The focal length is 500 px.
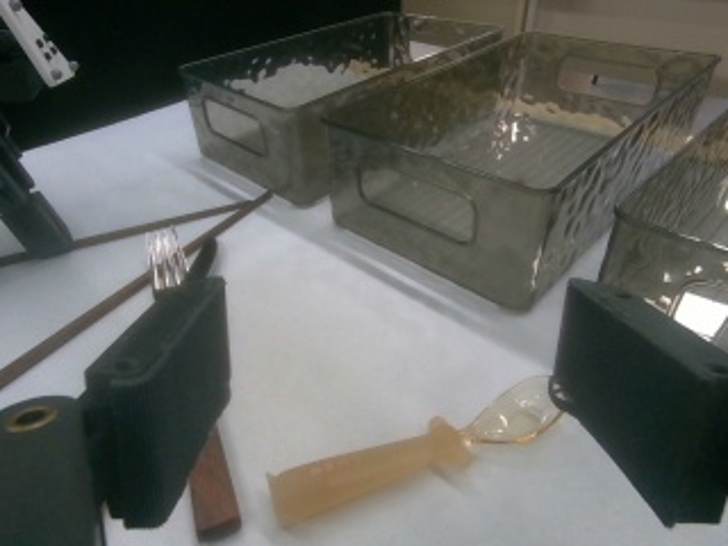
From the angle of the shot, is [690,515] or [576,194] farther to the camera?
[576,194]

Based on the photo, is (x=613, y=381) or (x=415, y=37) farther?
(x=415, y=37)

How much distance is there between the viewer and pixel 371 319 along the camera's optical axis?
0.274 metres

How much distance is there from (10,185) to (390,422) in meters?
0.275

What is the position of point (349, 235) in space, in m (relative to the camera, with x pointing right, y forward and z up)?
(-0.011, 0.338, 0.026)

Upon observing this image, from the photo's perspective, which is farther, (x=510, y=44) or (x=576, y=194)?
(x=510, y=44)

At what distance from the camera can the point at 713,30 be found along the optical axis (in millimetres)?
1268

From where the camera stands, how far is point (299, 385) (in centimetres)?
23.9

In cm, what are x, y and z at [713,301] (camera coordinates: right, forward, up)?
(16.3, 23.5, -1.3)

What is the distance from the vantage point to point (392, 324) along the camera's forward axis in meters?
0.270

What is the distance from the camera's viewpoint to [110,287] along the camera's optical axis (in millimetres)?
305

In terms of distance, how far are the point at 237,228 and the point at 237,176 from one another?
8.1 cm

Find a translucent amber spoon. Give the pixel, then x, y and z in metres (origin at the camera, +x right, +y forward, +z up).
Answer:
(401, 462), at (0.015, 0.195, -0.075)

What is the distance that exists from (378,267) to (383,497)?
148mm

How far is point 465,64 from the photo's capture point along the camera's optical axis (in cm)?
39.8

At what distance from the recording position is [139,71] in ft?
2.867

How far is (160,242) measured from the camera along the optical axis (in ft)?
1.104

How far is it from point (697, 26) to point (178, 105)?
1366 millimetres
